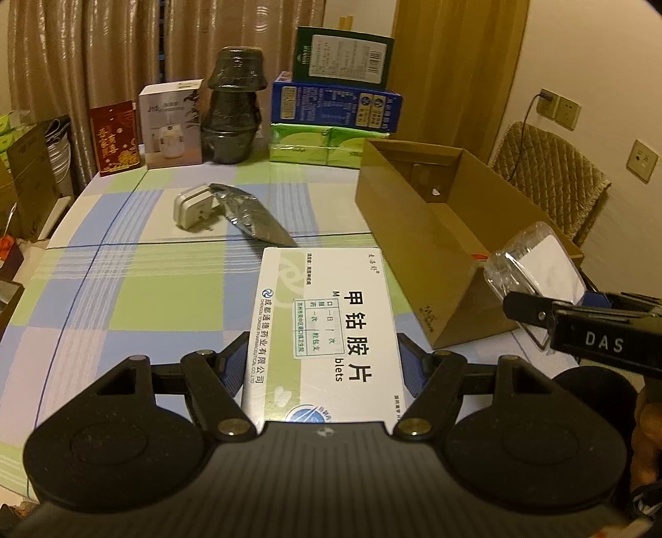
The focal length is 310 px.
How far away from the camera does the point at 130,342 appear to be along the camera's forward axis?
28.4 cm

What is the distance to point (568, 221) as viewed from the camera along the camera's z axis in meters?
0.65

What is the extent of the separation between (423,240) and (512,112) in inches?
35.28

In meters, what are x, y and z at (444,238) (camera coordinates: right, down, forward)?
(0.118, -0.025, 0.293)

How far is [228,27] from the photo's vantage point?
3.605ft

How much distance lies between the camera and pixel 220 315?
33.6cm

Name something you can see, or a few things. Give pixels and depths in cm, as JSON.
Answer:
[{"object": "bench", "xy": [124, 290], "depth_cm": 33.8}, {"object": "silver foil pouch", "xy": [253, 215], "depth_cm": 39.4}, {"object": "white medicine carton", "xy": [327, 331], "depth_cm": 13.8}, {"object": "white plug adapter", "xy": [193, 206], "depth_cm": 41.8}]

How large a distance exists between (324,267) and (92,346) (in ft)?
0.97

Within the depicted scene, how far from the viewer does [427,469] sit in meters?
0.05

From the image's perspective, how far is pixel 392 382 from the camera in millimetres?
121

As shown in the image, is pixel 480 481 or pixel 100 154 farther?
pixel 100 154

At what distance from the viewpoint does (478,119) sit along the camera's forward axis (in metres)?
0.88

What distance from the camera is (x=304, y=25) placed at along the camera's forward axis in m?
1.17

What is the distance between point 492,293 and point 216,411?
28.8cm

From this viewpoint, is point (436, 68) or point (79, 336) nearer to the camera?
point (79, 336)

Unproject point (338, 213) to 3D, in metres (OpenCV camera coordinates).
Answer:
(0.021, -0.087, 0.526)

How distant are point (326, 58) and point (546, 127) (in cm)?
72.1
